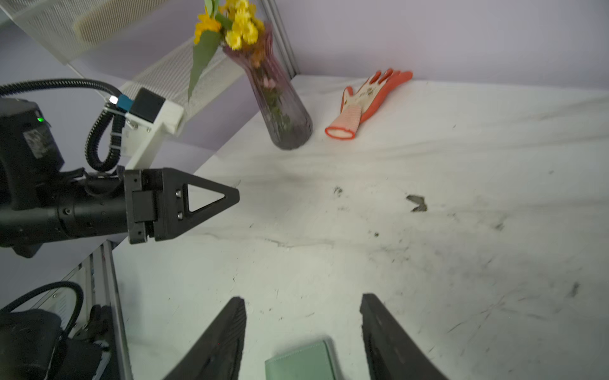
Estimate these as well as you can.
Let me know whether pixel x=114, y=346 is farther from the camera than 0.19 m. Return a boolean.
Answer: True
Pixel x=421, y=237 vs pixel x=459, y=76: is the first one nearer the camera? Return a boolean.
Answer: True
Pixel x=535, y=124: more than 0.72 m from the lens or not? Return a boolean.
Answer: False
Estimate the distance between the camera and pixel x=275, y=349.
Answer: ~0.261 m.
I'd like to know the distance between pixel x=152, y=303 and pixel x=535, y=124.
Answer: ~0.661 m.
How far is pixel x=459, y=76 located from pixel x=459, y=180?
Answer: ~0.256 m.
